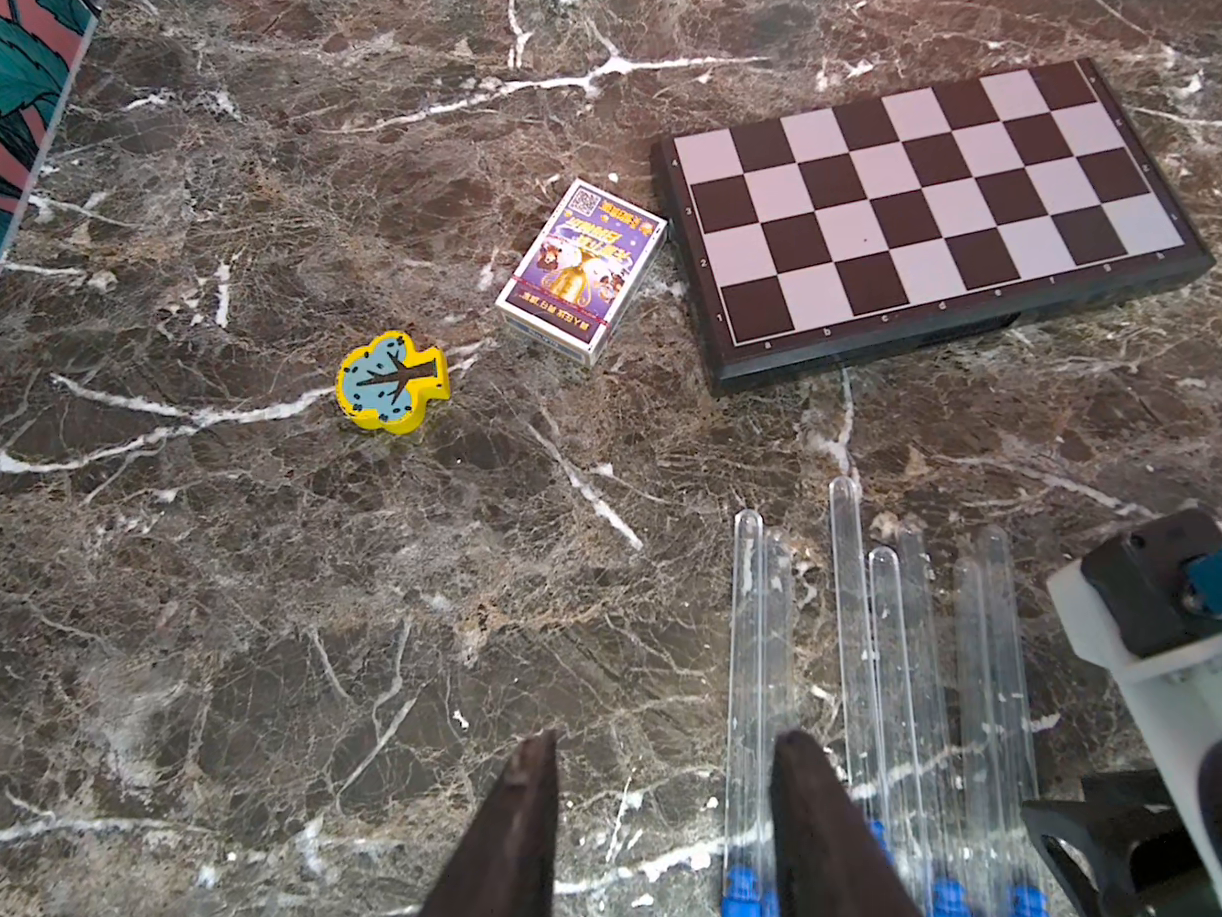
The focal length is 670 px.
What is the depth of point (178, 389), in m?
0.358
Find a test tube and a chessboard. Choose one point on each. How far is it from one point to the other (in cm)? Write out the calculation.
Test tube: pixel (846, 498), depth: about 33.8 cm
Chessboard: pixel (893, 223), depth: about 36.9 cm
Gap across the image: about 14.1 cm
Depth gap = 36.9 - 33.8 = 3.1 cm
Total distance = sqrt(gap across the image^2 + depth gap^2) = sqrt(14.1^2 + 3.1^2) = 14.4 cm
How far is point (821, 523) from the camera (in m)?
0.337
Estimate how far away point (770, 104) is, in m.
0.437
